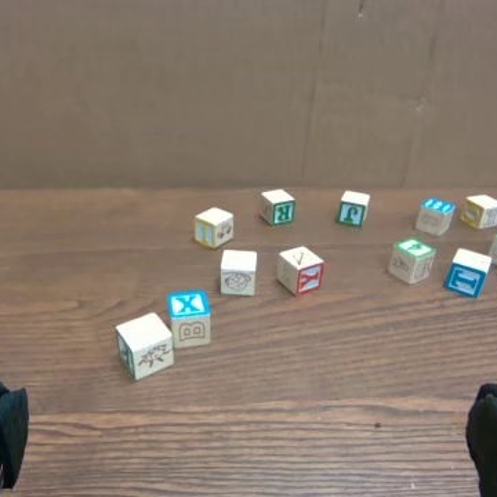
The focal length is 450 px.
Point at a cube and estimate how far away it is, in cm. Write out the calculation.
Pixel: (142, 333)
Edge pixels: (134, 319), (157, 371)
Apparent span = √((157 − 134)² + (371 − 319)²) = 57 px
True span ≈ 4.0 cm
Distance from the camera = focal length × true span ÷ apparent span = 450 × 4.0 ÷ 57 = 31.6 cm
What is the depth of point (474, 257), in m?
0.42
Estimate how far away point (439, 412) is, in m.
0.30
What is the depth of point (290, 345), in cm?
35.3
